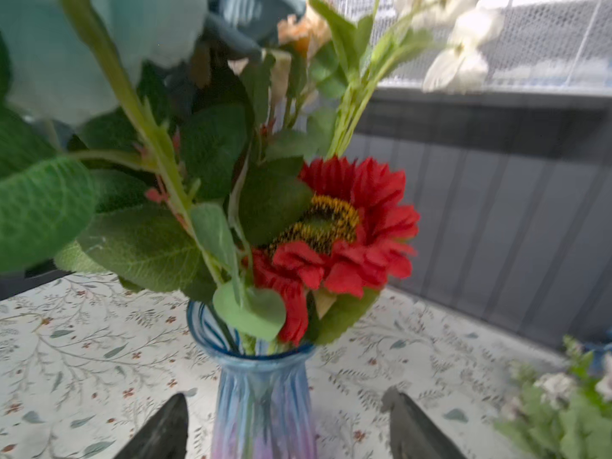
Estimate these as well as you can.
Question: Advising a photographer using on-camera flash on two matching objects: which risks being underexposed, the red daisy-like flower at (343,248) or the blue vase? Answer in JSON.
Answer: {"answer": "the blue vase"}

Question: Which is horizontally closer to the image's left edge, the red daisy-like flower at (343,248) or the blue vase? Answer in JSON.
Answer: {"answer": "the blue vase"}

Question: Which side of the red daisy-like flower at (343,248), right or left in the camera view, faces away from the blue vase? Answer in JSON.
Answer: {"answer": "right"}

Question: With depth measured from the camera, does `depth(the red daisy-like flower at (343,248)) > depth(the blue vase)` hold? Answer in JSON.
Answer: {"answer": "no"}

